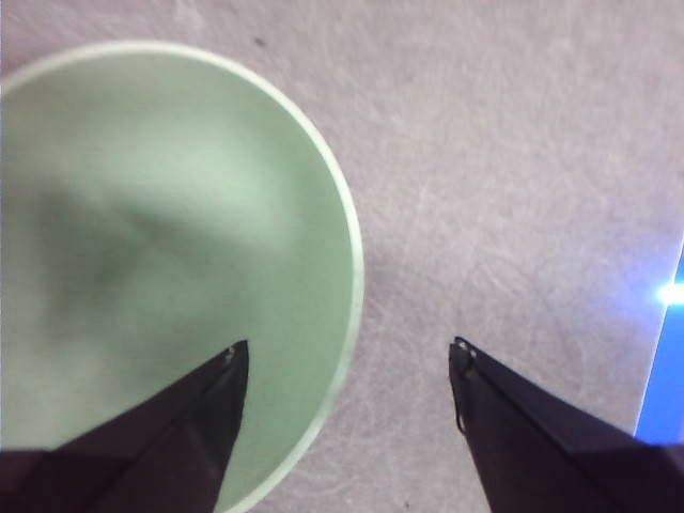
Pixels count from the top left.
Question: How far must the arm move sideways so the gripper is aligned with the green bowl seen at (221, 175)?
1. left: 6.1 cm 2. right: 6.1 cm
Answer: 1

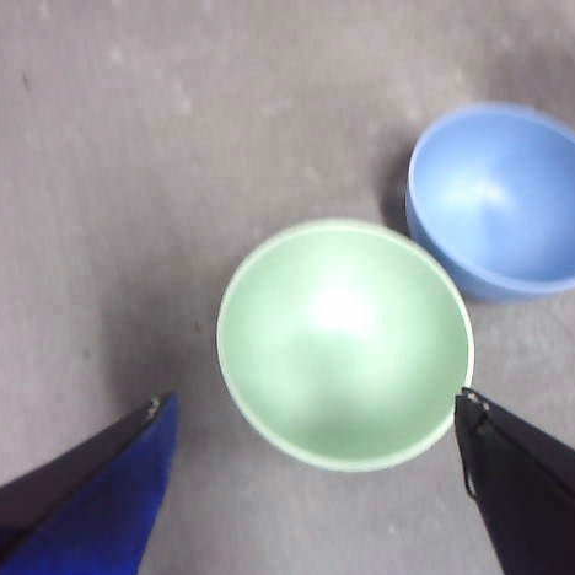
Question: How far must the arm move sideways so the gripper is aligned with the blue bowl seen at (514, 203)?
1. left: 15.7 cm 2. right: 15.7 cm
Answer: 2

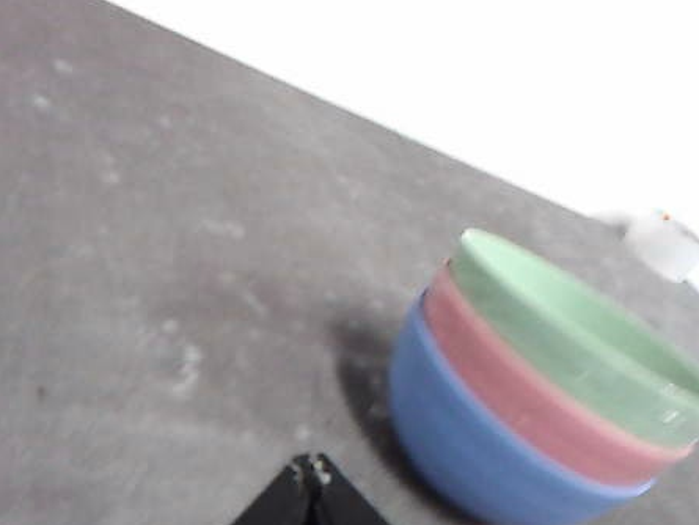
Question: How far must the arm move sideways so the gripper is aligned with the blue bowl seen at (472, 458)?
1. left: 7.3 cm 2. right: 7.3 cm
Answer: 2

